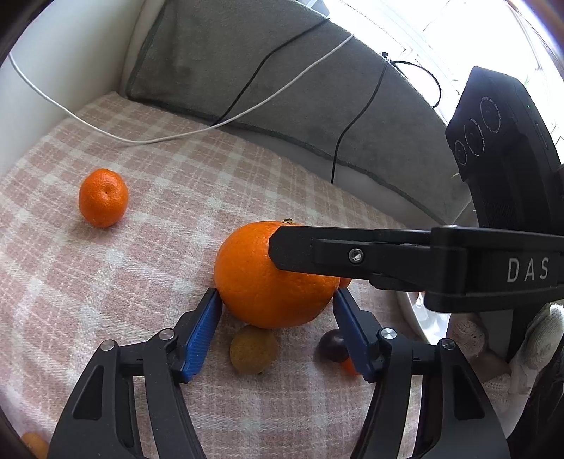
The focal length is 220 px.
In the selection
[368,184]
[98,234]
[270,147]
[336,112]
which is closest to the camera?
[98,234]

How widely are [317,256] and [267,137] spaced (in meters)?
0.255

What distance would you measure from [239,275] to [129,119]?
22.1cm

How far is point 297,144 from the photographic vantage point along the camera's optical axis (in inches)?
11.49

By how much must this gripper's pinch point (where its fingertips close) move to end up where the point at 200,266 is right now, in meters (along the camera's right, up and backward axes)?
(-0.051, 0.014, -0.004)

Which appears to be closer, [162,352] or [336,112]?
[162,352]

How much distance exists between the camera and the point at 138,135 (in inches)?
6.65

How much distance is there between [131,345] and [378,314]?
207 millimetres

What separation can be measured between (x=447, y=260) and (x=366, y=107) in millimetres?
256

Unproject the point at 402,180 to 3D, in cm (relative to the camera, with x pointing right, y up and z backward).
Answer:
(22.0, 9.6, -33.2)

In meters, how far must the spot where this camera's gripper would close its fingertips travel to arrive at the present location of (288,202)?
0.113

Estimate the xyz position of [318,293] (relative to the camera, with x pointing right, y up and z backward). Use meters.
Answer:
(0.019, -0.028, -0.099)

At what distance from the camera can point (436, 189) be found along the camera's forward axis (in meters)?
0.330

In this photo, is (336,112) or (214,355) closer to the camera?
(214,355)

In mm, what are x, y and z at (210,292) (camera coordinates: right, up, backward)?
(-35, -30, -106)

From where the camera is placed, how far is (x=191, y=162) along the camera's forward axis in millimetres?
184

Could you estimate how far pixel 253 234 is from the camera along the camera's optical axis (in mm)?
106

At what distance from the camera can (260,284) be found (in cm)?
9.4

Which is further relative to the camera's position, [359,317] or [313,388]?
[313,388]

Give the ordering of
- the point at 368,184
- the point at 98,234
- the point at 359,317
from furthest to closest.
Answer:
1. the point at 368,184
2. the point at 98,234
3. the point at 359,317

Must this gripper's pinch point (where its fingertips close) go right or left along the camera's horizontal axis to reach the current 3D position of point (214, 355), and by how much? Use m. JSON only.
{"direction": "left", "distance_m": 0.036}

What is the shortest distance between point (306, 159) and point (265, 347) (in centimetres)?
26.9

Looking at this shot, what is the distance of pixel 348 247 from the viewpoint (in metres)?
0.070

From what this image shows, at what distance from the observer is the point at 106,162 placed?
0.135 m

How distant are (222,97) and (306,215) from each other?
0.190 m

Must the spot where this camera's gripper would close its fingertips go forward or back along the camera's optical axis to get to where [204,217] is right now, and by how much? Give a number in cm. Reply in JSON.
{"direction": "forward", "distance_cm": 2.8}

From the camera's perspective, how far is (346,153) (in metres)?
0.299
